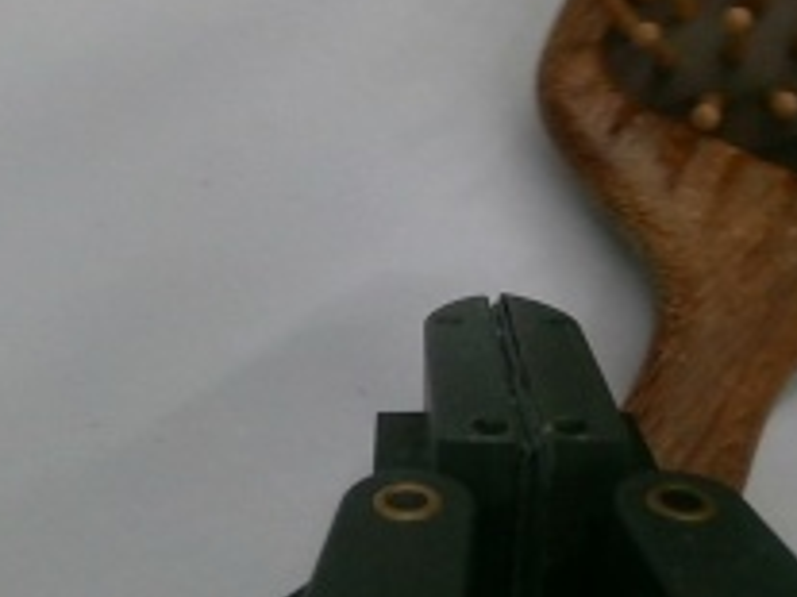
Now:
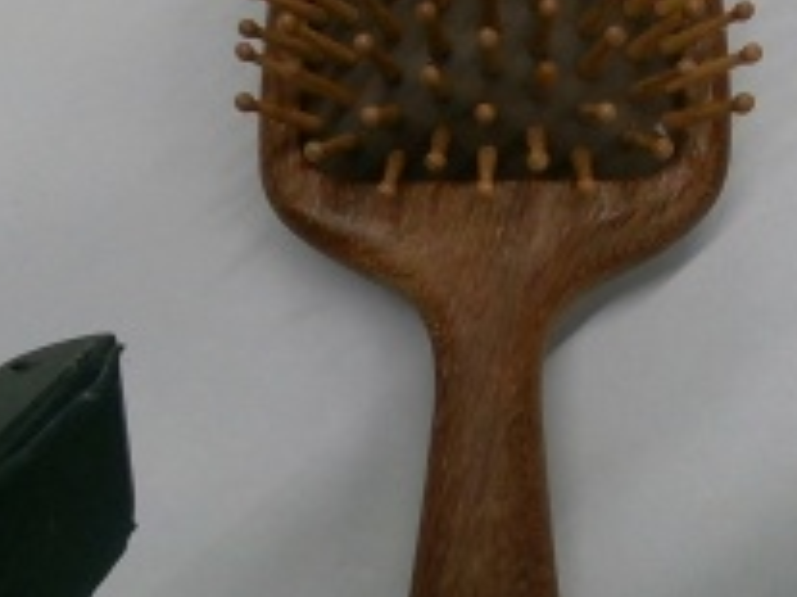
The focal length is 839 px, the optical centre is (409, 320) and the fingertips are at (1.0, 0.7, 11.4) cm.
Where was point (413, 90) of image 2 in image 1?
[779, 26]
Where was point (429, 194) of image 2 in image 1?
[726, 158]
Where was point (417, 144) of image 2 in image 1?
[745, 94]
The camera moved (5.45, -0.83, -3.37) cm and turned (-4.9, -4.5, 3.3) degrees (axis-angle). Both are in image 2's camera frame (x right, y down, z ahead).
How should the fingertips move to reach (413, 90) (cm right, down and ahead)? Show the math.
Same point in image 1: (779, 26)
Lens distortion: small
Corrected for the turn = (779, 26) rotated by (4.9, 4.5, -3.3) degrees = (855, -96)
Shift in x = 855 − 413 = 442 px
Pixels from centre = 855 − 409 = 446 px
Depth = (focal length × move right − pixels from centre × move ahead) / shift = (839 × 5.45 − 446 × (-3.37)) / 442 = (4572.55 − (-1503.02)) / 442 = 6075.57 / 442 = 13.7 cm
Right of the camera = (x − centre x) × depth / focal length = (413 − 409) × 13.7 / 839 = 0.1 cm
Down from the camera = (y − centre y) × depth / focal length = (90 − 320) × 13.7 / 839 = -3.8 cm
From the fingertips = (right, down, depth) − fingertips = (0.1, -3.8, 13.7) − (1.0, 0.7, 11.4) = (-0.9, -4.5, 2.3) cm
Between the fingers? no
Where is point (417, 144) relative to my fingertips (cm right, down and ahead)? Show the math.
Same point in image 1: (745, 94)
Lens distortion: small
Corrected for the turn = (745, 94) rotated by (4.9, 4.5, -3.3) degrees = (818, -17)
Shift in x = 818 − 417 = 401 px
Pixels from centre = 818 − 409 = 409 px
Depth = (focal length × move right − pixels from centre × move ahead) / shift = (839 × 5.45 − 409 × (-3.37)) / 401 = (4572.55 − (-1378.33)) / 401 = 5950.88 / 401 = 14.8 cm
Right of the camera = (x − centre x) × depth / focal length = (417 − 409) × 14.8 / 839 = 0.1 cm
Down from the camera = (y − centre y) × depth / focal length = (144 − 320) × 14.8 / 839 = -3.1 cm
From the fingertips = (right, down, depth) − fingertips = (0.1, -3.1, 14.8) − (1.0, 0.7, 11.4) = (-0.9, -3.8, 3.4) cm
Between the fingers? no
